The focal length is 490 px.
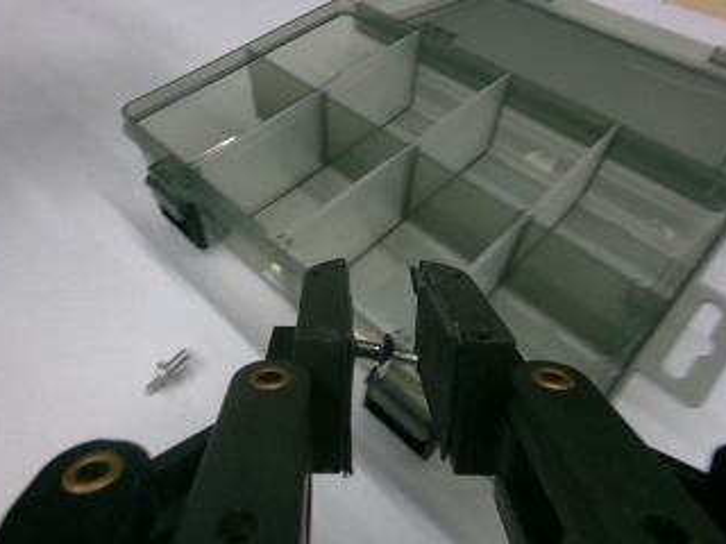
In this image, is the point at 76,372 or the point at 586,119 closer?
the point at 76,372

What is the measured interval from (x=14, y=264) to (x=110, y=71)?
0.449 feet

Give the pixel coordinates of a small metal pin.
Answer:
[382, 350]

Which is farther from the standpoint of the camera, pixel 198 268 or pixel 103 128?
pixel 103 128

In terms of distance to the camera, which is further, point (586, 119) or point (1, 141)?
point (1, 141)

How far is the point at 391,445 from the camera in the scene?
16.0cm

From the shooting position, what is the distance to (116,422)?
0.525 feet

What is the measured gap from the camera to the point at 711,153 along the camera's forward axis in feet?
0.778

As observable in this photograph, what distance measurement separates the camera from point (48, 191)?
0.719 feet

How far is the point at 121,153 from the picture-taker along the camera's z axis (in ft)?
0.772

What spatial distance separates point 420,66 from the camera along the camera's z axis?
0.785 ft

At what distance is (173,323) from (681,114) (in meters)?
0.262

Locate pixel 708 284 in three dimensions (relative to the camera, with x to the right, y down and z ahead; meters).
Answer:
(0.138, 0.005, 0.202)

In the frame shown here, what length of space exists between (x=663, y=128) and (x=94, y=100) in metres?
0.294

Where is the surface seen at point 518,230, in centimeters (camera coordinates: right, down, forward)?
(5.1, -1.4, 16.4)

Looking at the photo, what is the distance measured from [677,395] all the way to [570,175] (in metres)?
0.079

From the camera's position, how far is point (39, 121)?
0.247 m

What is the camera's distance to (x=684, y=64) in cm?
27.9
